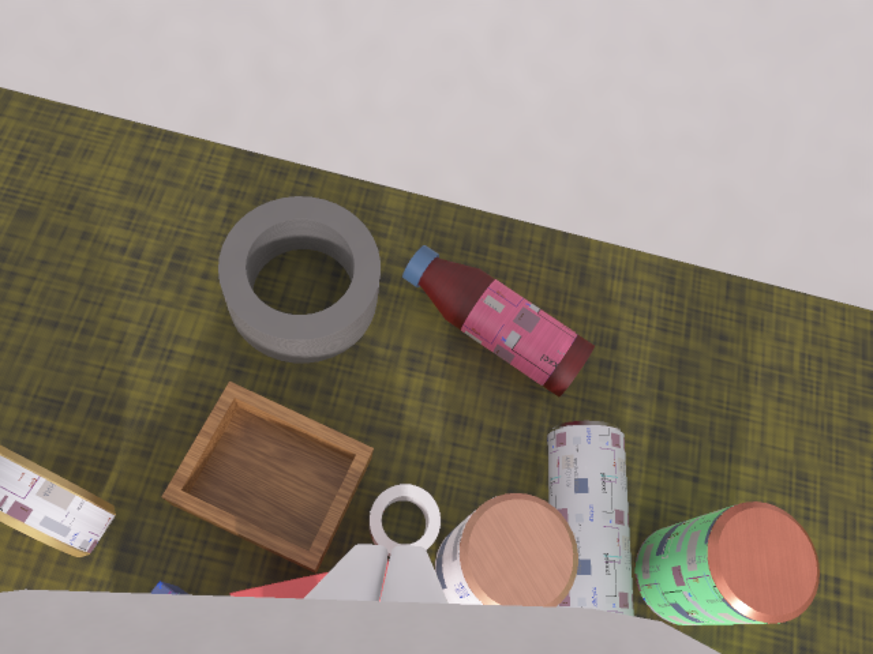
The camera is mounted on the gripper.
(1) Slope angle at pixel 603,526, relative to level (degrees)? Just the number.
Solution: 3
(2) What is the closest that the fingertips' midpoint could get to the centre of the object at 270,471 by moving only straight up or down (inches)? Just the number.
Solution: 4.0
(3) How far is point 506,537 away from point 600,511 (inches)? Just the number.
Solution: 4.2
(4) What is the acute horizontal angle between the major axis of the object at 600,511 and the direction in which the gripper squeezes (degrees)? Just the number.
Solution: 90
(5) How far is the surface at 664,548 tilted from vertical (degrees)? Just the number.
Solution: 0
